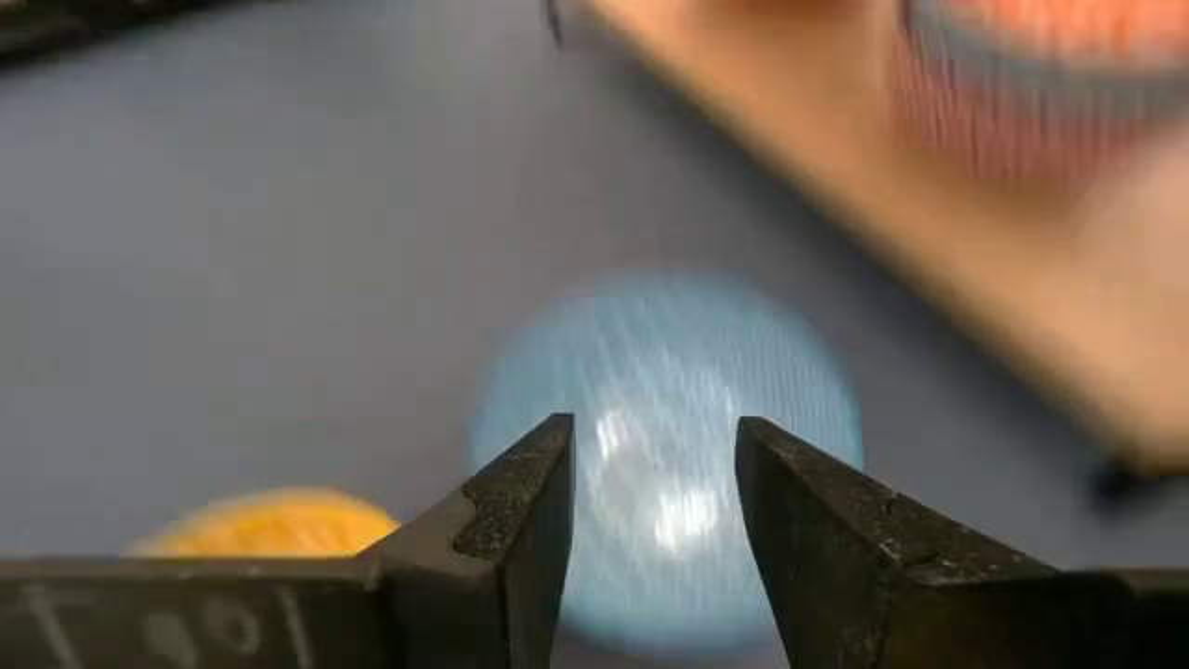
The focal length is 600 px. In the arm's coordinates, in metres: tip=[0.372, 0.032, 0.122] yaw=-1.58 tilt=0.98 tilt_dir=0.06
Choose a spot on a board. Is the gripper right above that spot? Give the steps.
Board: pixel (773, 62)
Going straight down, the gripper lands at: (666, 580)
Error right in the picture ≈ 0.070 m
Error up in the picture ≈ 0.241 m
Picture right, in the arm's axes = (cos(yaw), sin(yaw)) = (cos(-1.58), sin(-1.58)) = (-0.009, -1.000)
Picture up, in the arm's axes = (-sin(yaw), cos(yaw)) = (1.000, -0.009)
Move = error right · picture right + error up · picture up = 0.070 · (-0.009, -1.000) + 0.241 · (1.000, -0.009) = (0.240, -0.072) m
Target = tip + move = (0.372, 0.032) + (0.240, -0.072) = (0.612, -0.040) m
Length of the move = √(0.240² + (-0.072)²) = 0.251 m
Lined up (within 0.02 m)? 0.251 ≥ 0.02, so no
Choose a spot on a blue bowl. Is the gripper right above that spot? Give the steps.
Blue bowl: pixel (671, 354)
Going straight down, the gripper lands at: (666, 580)
Error right in the picture ≈ 0.007 m
Error up in the picture ≈ 0.076 m
Picture right, in the arm's axes = (cos(yaw), sin(yaw)) = (cos(-1.58), sin(-1.58)) = (-0.009, -1.000)
Picture up, in the arm's axes = (-sin(yaw), cos(yaw)) = (1.000, -0.009)
Move = error right · picture right + error up · picture up = 0.007 · (-0.009, -1.000) + 0.076 · (1.000, -0.009) = (0.076, -0.008) m
Target = tip + move = (0.372, 0.032) + (0.076, -0.008) = (0.448, 0.024) m
Length of the move = √(0.076² + (-0.008)²) = 0.076 m
Lined up (within 0.02 m)? 0.076 ≥ 0.02, so no
